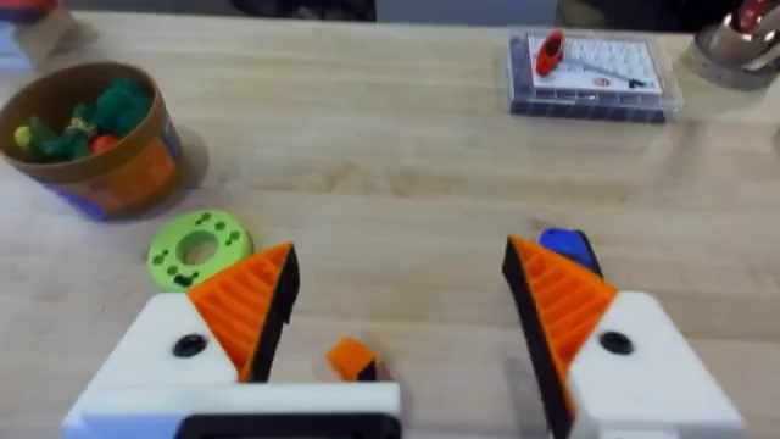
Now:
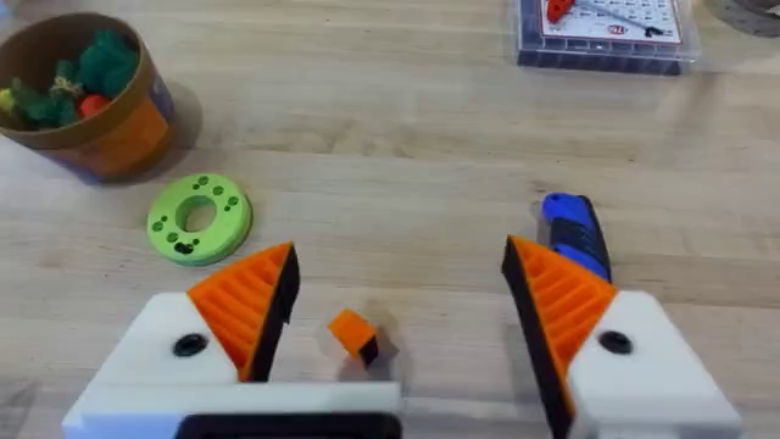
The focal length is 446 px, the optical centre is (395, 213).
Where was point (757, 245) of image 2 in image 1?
[755, 281]
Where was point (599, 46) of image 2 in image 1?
[586, 97]
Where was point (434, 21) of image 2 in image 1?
[431, 75]
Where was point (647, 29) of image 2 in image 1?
[631, 82]
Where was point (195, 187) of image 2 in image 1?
[198, 222]
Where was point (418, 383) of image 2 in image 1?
[418, 419]
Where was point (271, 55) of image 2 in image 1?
[277, 104]
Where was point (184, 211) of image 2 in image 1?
[185, 246]
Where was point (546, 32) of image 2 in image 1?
[536, 84]
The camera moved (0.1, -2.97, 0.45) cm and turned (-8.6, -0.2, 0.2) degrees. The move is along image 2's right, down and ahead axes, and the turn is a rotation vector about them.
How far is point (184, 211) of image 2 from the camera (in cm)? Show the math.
Match in image 1: (185, 246)
Lens distortion: small
With the camera's turn undone = (185, 246) rotated by (8.6, 0.2, -0.2) degrees = (187, 180)
Disparity in y = 180 - 211 = -31 px
Pixels from centre = 180 - 213 = -33 px
Depth = (focal length * move down - pixels from centre * move ahead) / disparity = (446 * (-2.97) - (-33) * 0.45) / (-31) = (-1324.62 - (-14.85)) / (-31) = -1309.77 / (-31) = 42.3 cm
